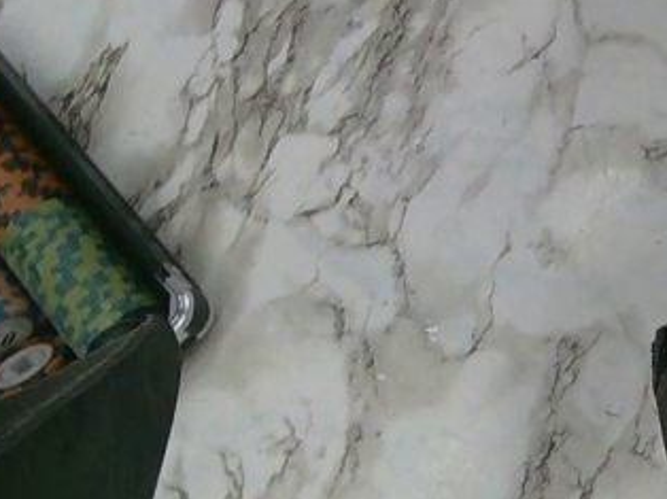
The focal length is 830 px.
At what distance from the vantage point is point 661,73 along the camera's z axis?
337 mm

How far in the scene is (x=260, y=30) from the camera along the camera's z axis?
406 millimetres

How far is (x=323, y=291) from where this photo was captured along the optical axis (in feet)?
1.204

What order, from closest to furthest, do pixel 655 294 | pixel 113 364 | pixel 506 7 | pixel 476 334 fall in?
pixel 113 364, pixel 655 294, pixel 476 334, pixel 506 7

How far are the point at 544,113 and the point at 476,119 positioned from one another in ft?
0.098

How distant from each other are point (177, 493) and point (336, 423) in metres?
0.077

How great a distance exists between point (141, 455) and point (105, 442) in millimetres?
14

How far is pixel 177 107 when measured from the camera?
412 millimetres

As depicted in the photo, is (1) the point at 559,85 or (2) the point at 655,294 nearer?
(2) the point at 655,294

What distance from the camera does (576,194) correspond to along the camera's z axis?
0.339 meters

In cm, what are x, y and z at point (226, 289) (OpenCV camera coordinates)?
(-4.7, 1.8, 38.3)

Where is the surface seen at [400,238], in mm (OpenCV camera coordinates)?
(30, -5, 361)

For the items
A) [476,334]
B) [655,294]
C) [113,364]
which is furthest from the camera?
[476,334]

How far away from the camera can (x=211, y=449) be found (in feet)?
1.211

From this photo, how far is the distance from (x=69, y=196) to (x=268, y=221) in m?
0.086

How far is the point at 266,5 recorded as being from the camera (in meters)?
0.408

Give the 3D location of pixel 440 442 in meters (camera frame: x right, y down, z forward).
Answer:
(0.044, 0.079, 0.337)

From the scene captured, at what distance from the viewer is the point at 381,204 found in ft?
1.203

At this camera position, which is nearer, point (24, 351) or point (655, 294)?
point (655, 294)

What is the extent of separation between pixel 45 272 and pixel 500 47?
0.215 metres

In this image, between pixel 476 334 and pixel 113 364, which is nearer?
pixel 113 364

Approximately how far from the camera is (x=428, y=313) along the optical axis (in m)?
0.350

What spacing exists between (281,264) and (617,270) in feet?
0.479
